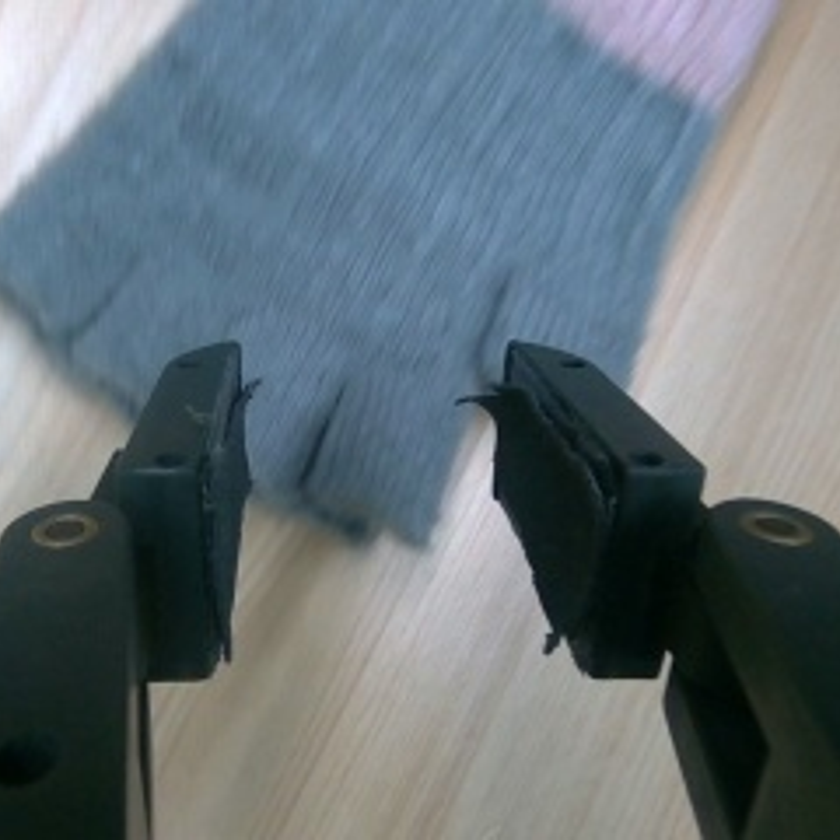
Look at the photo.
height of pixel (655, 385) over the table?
It's 0.0 cm up.
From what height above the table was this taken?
The camera is at 14.9 cm.
